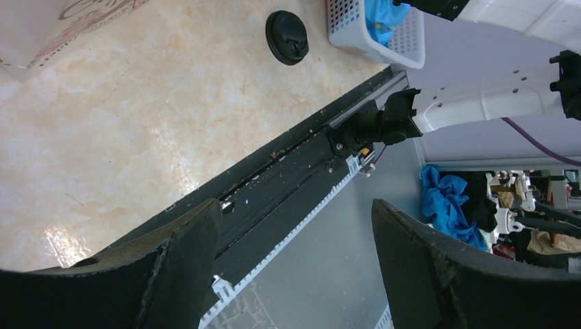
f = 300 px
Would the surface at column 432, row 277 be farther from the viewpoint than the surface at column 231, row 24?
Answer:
No.
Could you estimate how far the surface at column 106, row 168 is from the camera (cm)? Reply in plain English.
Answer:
The depth is 31.5 cm.
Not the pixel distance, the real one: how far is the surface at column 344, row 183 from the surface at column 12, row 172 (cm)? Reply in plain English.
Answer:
It's about 49.4 cm.
